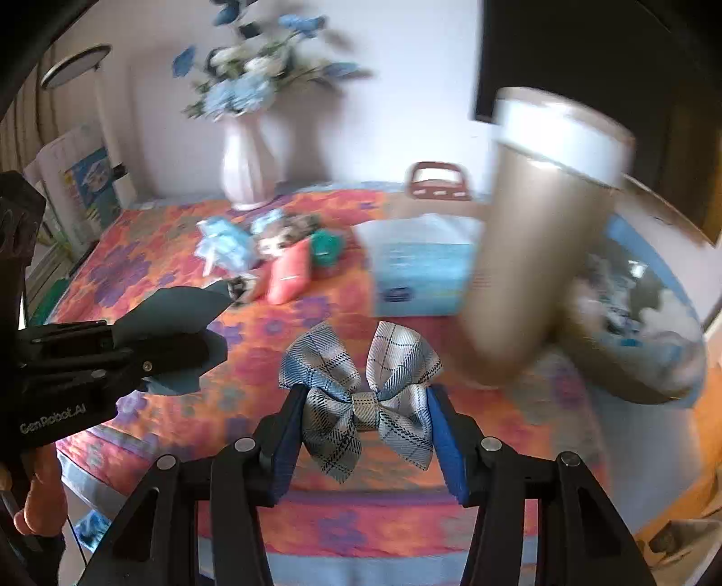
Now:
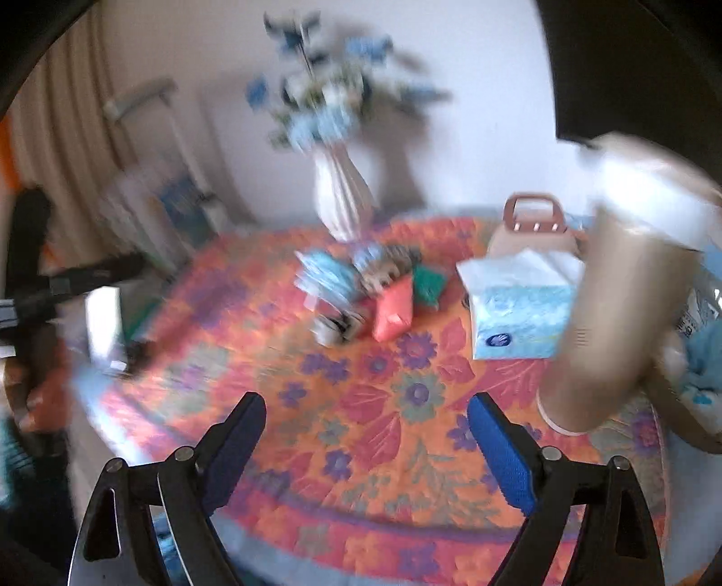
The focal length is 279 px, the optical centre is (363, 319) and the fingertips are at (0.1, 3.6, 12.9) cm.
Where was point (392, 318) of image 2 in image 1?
[288, 279]
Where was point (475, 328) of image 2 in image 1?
[373, 286]
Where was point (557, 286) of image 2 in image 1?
[460, 244]
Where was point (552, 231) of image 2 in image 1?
[456, 198]
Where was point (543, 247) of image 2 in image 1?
[446, 212]
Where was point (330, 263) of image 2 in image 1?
[228, 229]
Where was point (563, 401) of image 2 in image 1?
[469, 354]
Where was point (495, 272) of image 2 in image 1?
[396, 231]
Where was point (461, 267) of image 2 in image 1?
[361, 226]
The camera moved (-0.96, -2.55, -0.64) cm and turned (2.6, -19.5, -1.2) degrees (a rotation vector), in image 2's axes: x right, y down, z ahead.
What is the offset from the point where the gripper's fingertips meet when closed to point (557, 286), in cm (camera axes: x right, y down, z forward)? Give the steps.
Match in image 1: (460, 244)
Lens distortion: large, but it has little effect on this depth
Corrected for the turn = (460, 244) rotated by (-2.6, 19.5, 1.2) degrees = (586, 247)
Parallax in y = 247 − 286 = -39 px
Pixels from centre = 247 − 319 = -72 px
Depth = (focal length × move down − pixels from centre × move ahead) ÷ parallax = (279 × (-2.55) − (-72) × (-0.64)) ÷ (-39) = (-711.45 − 46.08) ÷ (-39) = -757.53 ÷ (-39) = 19.4 cm
Right of the camera ≈ 16.5 cm
Down from the camera ≈ -2.8 cm
From the fingertips = (right, down, depth) − fingertips = (16.5, -2.8, 19.4) − (0.1, 3.6, 12.9) = (16.4, -6.4, 6.5) cm
If I closed now, would that point be between the fingertips? no
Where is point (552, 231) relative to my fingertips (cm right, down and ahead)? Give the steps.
Match in image 1: (456, 198)
Lens distortion: too large to triangulate
Depth by eye ≈ 23.7 cm
Right of the camera ≈ 20.2 cm
Down from the camera ≈ -9.5 cm
From the fingertips = (right, down, depth) − fingertips = (20.2, -9.5, 23.7) − (0.1, 3.6, 12.9) = (20.1, -13.1, 10.8) cm
If I closed now, would that point be between the fingertips? no
